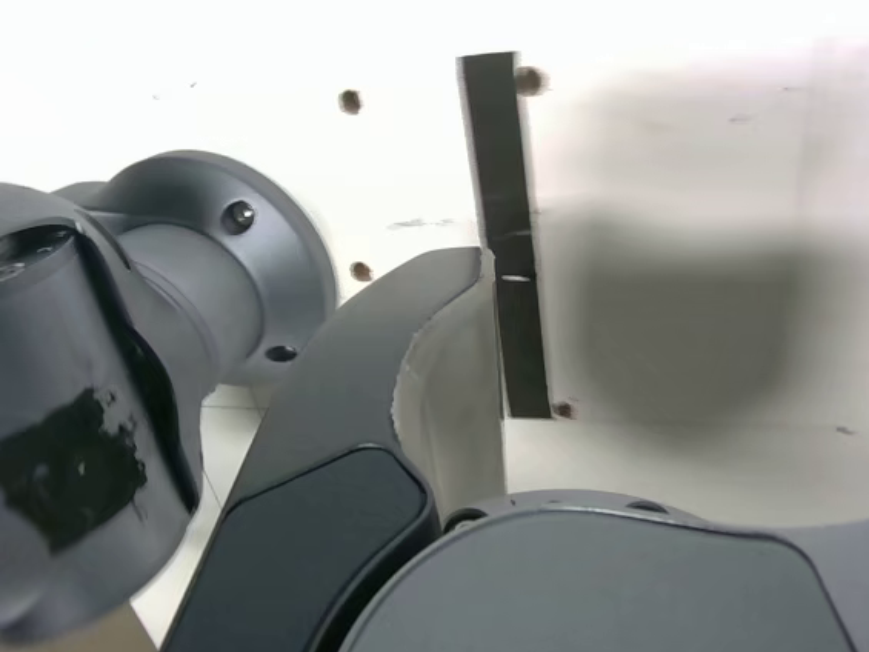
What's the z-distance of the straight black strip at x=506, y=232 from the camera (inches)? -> Depth: 9 inches.
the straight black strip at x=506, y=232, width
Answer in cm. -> 2 centimeters
